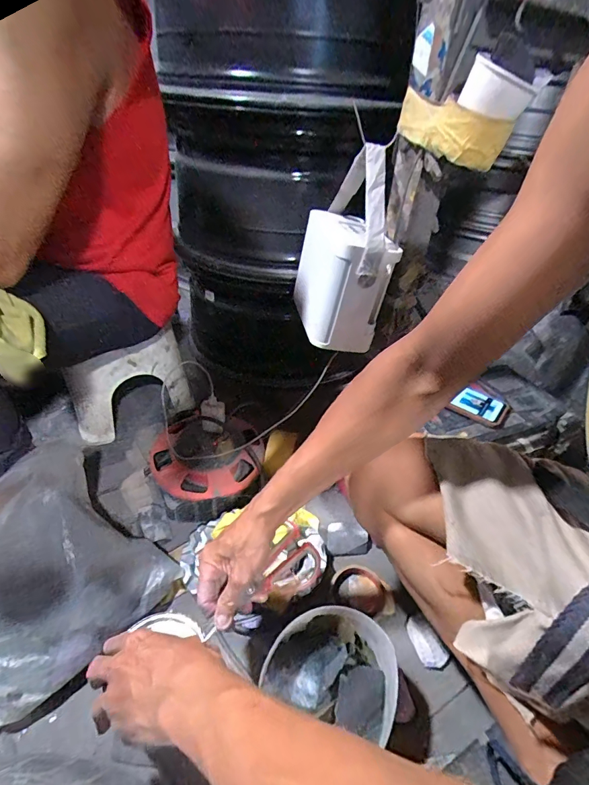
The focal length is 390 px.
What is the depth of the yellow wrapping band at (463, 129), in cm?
48.7
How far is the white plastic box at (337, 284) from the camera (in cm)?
62.6
